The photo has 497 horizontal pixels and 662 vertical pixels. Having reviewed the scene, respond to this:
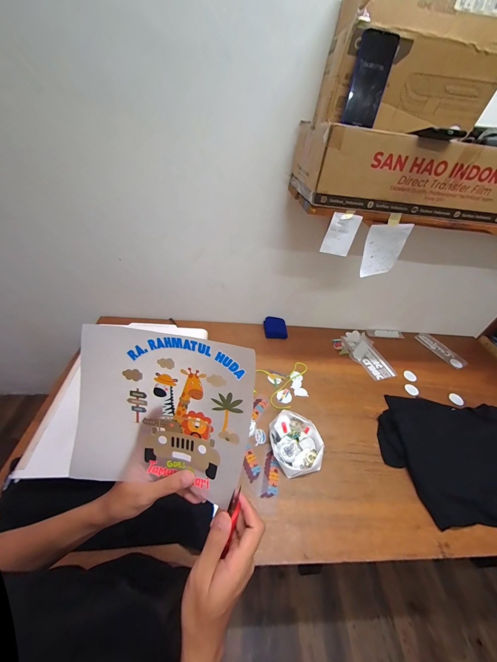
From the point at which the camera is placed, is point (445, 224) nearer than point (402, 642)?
Yes

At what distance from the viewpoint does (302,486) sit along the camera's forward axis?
753 millimetres

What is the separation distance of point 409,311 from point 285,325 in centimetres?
64.9

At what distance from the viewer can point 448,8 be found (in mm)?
493

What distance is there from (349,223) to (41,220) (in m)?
1.061

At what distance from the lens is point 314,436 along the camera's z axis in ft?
2.750

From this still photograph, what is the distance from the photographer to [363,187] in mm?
590

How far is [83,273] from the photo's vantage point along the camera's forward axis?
124.3 centimetres

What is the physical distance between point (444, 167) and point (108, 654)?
1005mm

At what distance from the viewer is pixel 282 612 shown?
108.2 cm

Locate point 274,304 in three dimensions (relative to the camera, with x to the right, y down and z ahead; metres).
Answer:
(0.130, -0.135, 1.245)

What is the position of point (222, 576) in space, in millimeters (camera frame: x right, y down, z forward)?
(-26, 246, 245)

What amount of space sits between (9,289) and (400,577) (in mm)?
2459

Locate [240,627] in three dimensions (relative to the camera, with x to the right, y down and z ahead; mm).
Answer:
(-32, 1253, 1038)

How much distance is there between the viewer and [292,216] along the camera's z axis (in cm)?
97.3

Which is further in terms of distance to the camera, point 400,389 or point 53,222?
point 400,389

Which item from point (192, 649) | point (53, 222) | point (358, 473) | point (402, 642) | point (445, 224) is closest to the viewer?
point (192, 649)

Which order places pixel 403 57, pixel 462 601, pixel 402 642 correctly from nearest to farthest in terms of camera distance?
pixel 403 57 → pixel 402 642 → pixel 462 601

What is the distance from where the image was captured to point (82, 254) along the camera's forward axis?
1128 millimetres

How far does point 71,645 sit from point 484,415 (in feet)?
4.052

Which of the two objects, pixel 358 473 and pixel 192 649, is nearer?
pixel 192 649

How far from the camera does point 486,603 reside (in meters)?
1.154

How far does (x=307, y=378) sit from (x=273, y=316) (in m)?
0.375
